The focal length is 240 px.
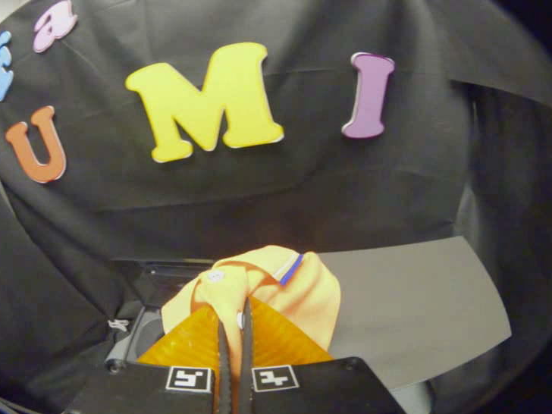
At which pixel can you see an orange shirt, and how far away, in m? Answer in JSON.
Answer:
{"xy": [277, 291], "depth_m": 0.137}

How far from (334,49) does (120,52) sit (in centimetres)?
54.8

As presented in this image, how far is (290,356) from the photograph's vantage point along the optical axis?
82 millimetres

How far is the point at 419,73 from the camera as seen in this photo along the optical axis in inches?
19.90

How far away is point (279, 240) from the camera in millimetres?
864

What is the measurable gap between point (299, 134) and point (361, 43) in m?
0.35

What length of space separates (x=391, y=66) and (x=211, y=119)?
0.53m

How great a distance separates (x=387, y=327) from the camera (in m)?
0.28

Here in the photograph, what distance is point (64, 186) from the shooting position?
0.62 metres

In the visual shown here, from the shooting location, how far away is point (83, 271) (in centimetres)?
87.9

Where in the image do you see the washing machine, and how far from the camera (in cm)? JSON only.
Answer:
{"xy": [144, 321], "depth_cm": 53.0}

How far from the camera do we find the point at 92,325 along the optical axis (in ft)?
3.09

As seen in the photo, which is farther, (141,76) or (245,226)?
(245,226)

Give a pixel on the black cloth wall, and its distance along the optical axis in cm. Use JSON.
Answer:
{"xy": [277, 192], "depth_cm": 73.5}

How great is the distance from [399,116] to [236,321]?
2.367ft

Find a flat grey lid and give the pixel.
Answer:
[421,306]

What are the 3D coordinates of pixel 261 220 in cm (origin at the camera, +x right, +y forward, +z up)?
(-4.5, 79.5, -4.9)

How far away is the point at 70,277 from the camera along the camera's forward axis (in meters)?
0.84

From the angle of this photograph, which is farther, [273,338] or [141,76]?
[141,76]

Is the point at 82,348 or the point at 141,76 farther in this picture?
the point at 82,348

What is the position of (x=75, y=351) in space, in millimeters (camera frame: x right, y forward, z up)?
(-1075, 759, -975)
